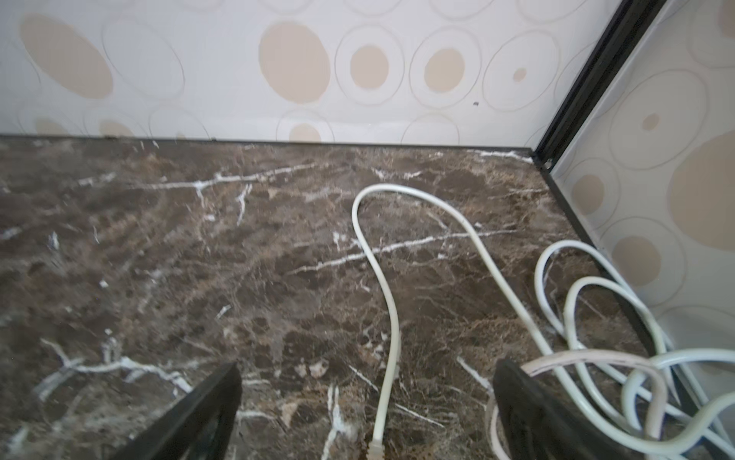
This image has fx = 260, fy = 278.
**Looking at this photo, would you say the surface at 209,230 is nearer to the camera than the surface at 449,66? (Y/N)**
Y

**Let me know the depth of the surface at 551,36. I need it in mm. A rough figure will do. Leave out the unit.**
346

**Could you tell me how far apart the surface at 252,199 and the surface at 449,66 really are (mm)? A rough figure will do. Leave out the unit.**
335

